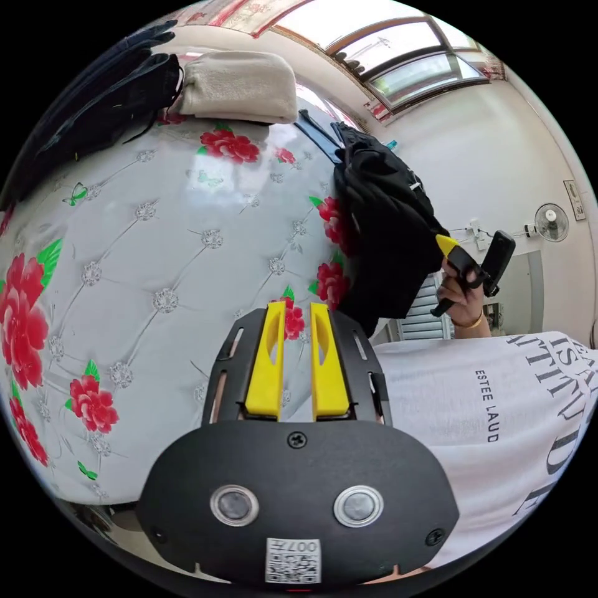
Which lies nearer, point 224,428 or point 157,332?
point 224,428

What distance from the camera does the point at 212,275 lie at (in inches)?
7.60

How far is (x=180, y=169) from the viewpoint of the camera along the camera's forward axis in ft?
0.558

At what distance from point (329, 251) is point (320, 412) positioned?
1.041 ft

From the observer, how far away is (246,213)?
0.234 metres

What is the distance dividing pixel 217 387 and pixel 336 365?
0.180 feet

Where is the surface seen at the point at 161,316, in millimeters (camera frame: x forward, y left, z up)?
(150, 148, -14)

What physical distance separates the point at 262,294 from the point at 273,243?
0.084 meters

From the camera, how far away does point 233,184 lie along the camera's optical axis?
225 mm

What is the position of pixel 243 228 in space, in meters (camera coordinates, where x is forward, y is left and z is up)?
(0.228, 0.081, 0.105)

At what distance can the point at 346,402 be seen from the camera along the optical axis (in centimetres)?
6.3

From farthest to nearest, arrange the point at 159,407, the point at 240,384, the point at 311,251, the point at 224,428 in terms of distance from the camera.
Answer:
the point at 311,251 → the point at 159,407 → the point at 240,384 → the point at 224,428

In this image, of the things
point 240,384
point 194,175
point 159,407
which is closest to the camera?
point 240,384

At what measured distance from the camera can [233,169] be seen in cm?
22.8

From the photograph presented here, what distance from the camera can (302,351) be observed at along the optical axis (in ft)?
0.858

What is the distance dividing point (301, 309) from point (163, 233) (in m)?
0.219

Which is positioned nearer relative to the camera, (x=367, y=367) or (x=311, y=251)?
(x=367, y=367)

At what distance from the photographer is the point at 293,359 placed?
0.249 m

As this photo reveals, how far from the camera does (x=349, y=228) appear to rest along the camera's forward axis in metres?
0.404

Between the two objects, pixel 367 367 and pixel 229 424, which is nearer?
pixel 229 424

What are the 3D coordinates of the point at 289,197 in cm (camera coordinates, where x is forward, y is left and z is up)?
(29.4, 2.2, 20.0)

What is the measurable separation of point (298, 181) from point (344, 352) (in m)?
0.369

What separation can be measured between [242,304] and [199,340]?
69 millimetres
